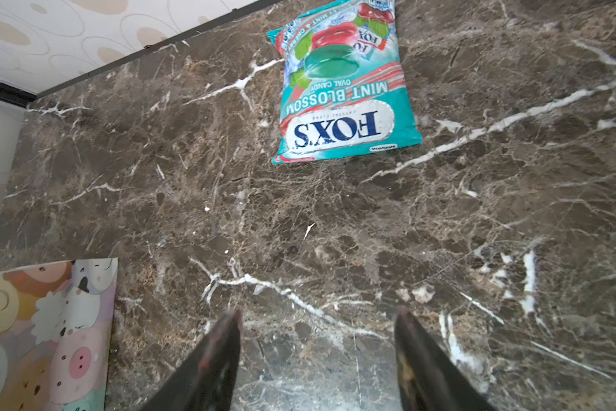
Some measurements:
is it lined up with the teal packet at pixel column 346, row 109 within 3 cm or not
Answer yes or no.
No
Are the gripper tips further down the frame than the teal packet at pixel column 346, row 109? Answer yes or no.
Yes
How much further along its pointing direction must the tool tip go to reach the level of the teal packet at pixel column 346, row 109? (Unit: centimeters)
16.3 cm
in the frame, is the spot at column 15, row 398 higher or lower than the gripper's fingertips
Lower
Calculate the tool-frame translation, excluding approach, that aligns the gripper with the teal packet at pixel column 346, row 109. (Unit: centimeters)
Right 2.8 cm, then up 3.6 cm
